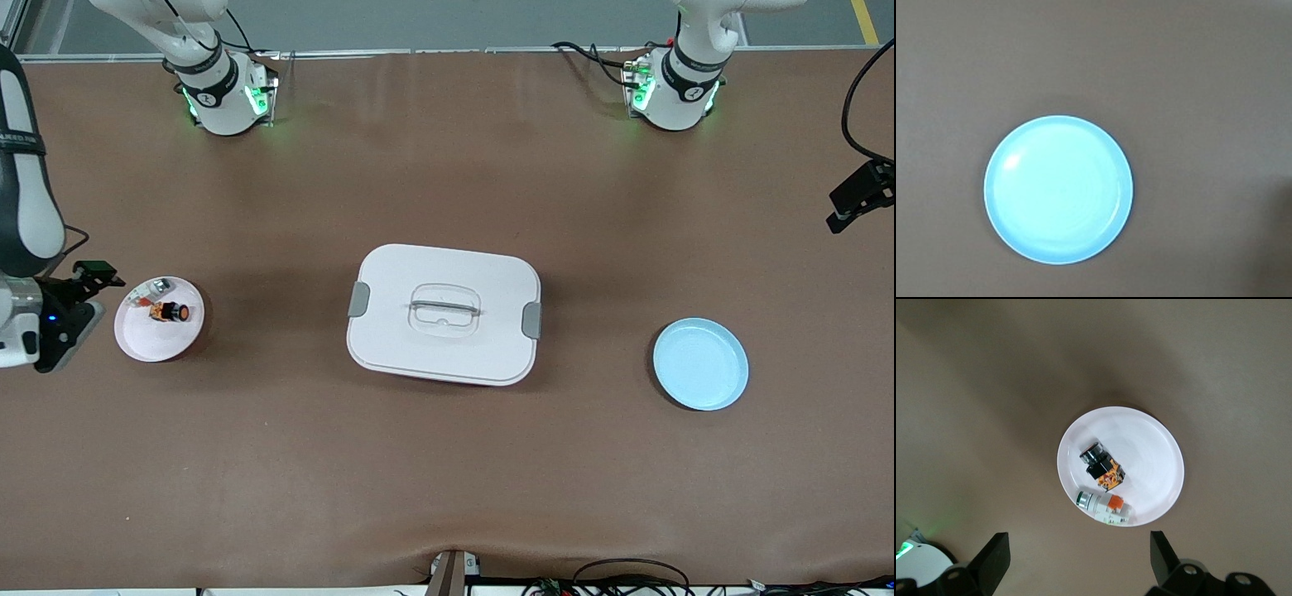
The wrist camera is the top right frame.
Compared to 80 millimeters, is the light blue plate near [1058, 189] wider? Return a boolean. true
